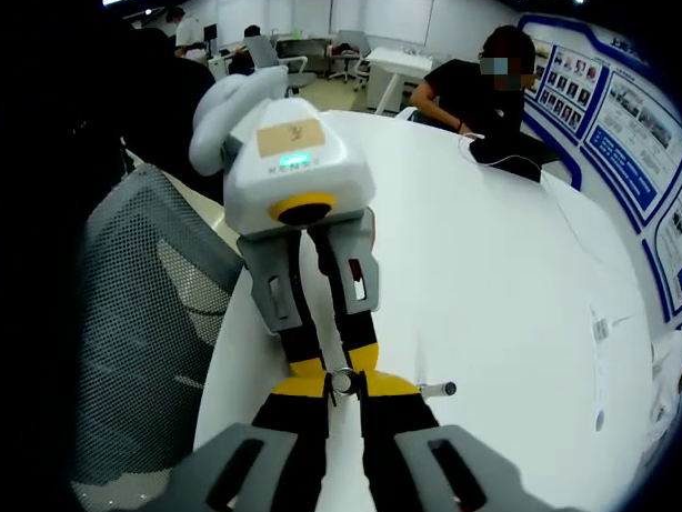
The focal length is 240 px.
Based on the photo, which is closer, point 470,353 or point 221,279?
point 470,353

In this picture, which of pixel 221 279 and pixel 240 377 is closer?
pixel 240 377

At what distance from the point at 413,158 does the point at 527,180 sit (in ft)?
1.077

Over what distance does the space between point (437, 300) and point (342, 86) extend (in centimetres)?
374.5

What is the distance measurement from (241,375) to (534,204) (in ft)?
1.962

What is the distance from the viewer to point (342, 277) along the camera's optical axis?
139mm

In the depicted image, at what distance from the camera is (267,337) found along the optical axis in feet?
0.707

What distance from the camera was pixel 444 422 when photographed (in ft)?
0.557

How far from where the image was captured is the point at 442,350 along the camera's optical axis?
0.214 meters

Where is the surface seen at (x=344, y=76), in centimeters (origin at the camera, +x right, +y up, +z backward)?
(4.5, 295.9, -302.5)

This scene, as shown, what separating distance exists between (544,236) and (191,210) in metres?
0.556

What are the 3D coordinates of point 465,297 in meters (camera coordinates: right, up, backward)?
(0.149, -0.049, -0.250)

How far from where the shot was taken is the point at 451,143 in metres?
0.471

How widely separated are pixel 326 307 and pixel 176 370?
178 mm

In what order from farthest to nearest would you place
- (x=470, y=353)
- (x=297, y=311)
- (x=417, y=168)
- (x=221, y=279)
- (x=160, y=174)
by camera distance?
1. (x=417, y=168)
2. (x=221, y=279)
3. (x=470, y=353)
4. (x=160, y=174)
5. (x=297, y=311)

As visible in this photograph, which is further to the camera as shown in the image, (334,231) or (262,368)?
(262,368)

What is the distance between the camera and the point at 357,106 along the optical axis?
2.368 meters

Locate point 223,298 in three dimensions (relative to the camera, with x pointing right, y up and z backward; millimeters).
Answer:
(-141, -50, -255)

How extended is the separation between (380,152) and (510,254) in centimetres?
29.2

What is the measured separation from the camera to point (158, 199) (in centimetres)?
16.4

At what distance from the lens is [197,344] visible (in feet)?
0.691

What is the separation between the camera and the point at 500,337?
22.0cm

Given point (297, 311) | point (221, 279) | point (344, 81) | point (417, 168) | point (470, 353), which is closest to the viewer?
point (297, 311)
